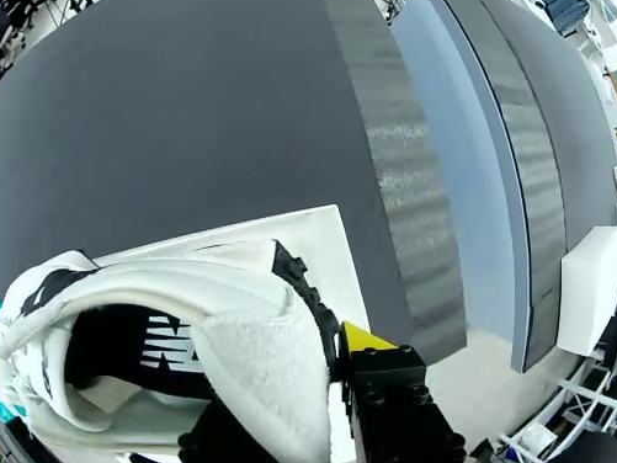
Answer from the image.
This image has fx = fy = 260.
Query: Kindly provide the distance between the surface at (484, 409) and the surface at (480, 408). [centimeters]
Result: 7.2
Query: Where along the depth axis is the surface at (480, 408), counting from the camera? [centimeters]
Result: 134.6
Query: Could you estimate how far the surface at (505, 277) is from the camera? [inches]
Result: 20.6
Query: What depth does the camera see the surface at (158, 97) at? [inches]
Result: 12.8
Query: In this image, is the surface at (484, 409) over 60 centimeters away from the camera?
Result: yes
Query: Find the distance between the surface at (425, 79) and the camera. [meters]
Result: 0.611
